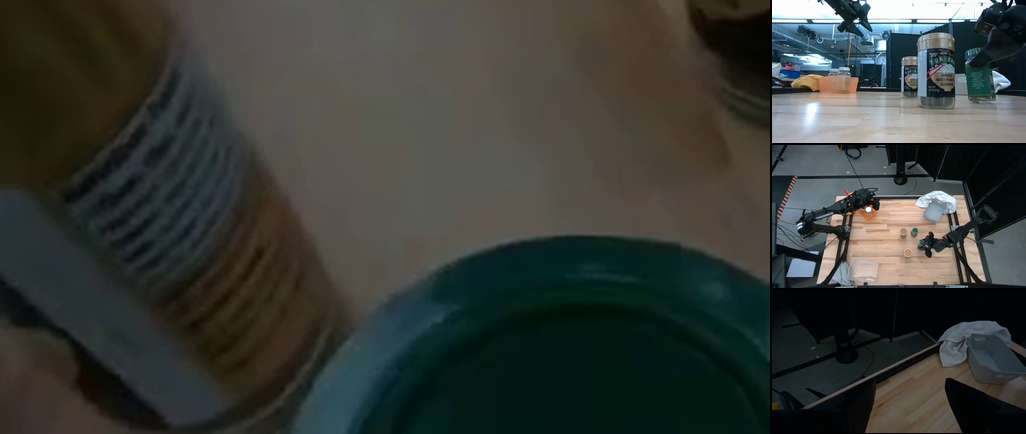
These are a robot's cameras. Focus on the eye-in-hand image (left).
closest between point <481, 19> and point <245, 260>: Point <245, 260>
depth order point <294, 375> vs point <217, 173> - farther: Point <294, 375>
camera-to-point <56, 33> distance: 14.0 centimetres
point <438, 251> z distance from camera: 21.8 centimetres
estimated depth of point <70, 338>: 17.1 centimetres
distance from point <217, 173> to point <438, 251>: 6.4 centimetres
